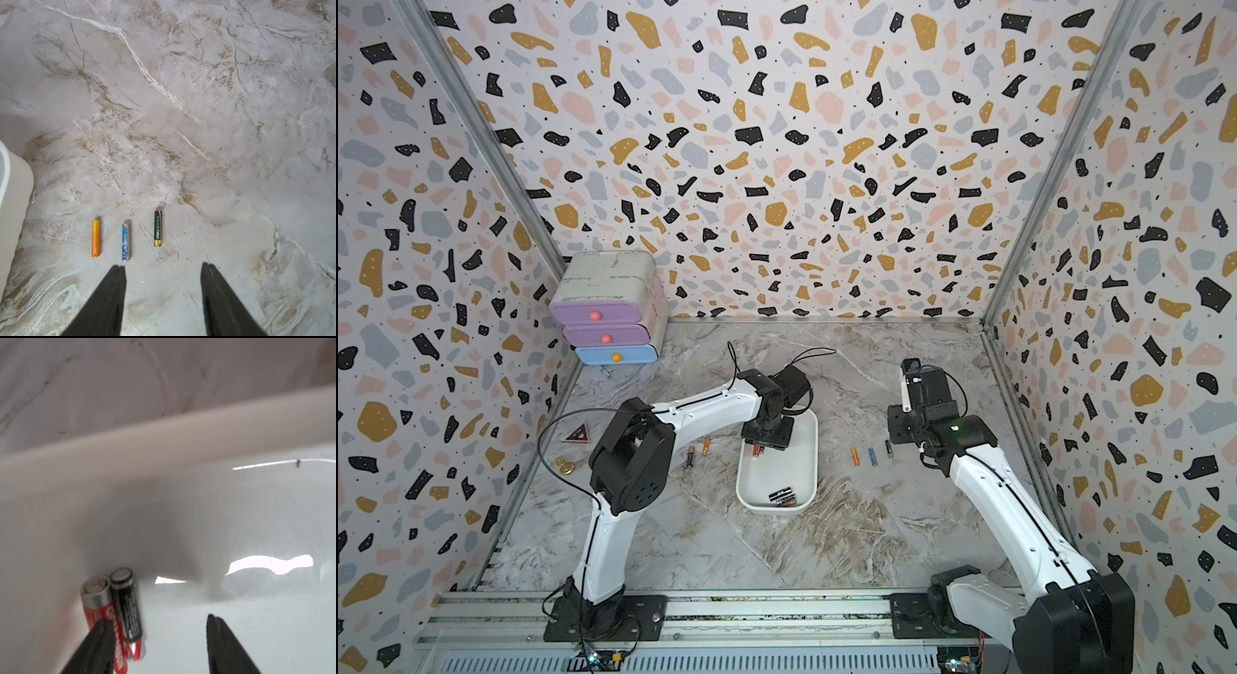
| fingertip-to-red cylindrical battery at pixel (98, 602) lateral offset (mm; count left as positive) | 28 |
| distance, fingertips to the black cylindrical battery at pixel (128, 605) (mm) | 19 |
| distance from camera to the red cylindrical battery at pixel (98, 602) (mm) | 102 |
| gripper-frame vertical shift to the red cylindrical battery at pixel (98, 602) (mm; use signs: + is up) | 4 |
